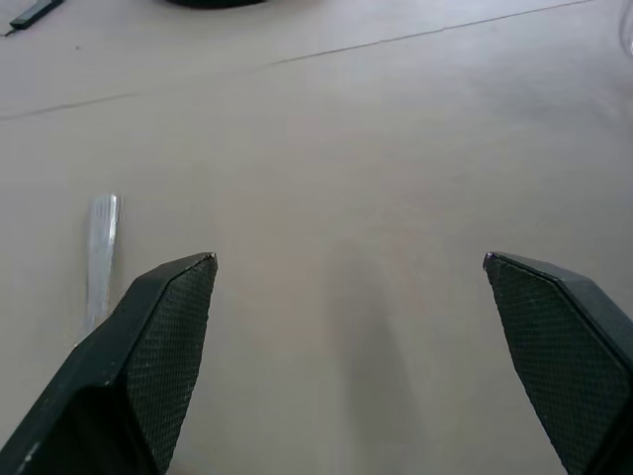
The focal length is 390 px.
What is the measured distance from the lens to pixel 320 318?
0.136m

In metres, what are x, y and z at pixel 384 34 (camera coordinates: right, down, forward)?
(0.042, -0.132, 0.245)

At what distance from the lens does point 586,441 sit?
0.210ft

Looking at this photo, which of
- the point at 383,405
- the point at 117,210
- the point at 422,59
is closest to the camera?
the point at 383,405

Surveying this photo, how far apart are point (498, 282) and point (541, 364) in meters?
0.024

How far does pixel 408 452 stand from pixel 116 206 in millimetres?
149

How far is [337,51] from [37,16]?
250 millimetres

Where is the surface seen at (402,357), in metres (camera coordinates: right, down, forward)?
(0.027, 0.038, 0.126)

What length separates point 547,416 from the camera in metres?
0.075

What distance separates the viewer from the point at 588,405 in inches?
2.50

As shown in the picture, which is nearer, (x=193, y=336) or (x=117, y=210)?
(x=193, y=336)

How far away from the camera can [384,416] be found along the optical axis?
115 millimetres

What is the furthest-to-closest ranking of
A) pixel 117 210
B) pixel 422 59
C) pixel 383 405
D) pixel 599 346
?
pixel 422 59 → pixel 117 210 → pixel 383 405 → pixel 599 346

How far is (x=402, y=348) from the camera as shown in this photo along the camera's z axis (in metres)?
0.128

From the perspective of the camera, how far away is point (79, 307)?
0.140 metres

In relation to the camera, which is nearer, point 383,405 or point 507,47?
point 383,405

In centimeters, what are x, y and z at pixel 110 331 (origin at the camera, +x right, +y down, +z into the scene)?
(-3.4, 1.5, 6.3)

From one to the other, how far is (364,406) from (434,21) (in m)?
0.245

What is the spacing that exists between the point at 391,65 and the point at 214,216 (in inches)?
5.67

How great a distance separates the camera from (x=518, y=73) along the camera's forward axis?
22.3cm

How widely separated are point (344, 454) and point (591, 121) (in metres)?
0.207

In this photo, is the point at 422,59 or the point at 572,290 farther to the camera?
the point at 422,59

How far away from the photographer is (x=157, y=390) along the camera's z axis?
0.065 meters
